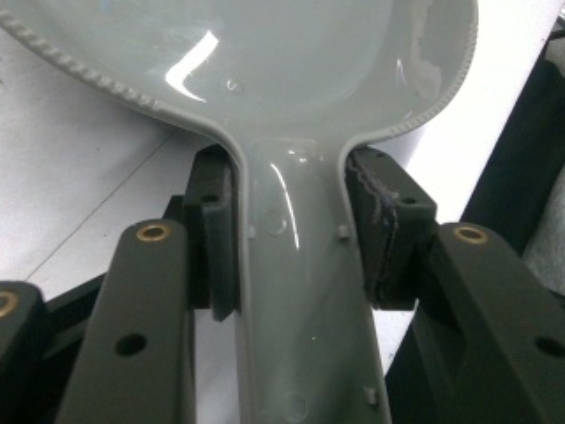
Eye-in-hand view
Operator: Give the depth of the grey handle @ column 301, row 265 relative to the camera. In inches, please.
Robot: Its depth is about 3.3 in.
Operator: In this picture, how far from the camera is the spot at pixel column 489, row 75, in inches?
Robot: I'd estimate 7.6 in.
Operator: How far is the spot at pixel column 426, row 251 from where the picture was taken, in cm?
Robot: It's 8.1 cm away.
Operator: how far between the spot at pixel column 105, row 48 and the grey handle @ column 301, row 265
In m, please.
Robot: Approximately 0.077 m.
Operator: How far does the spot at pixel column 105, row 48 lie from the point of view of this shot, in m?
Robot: It's about 0.100 m away.
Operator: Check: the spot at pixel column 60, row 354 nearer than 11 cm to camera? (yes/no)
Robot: yes
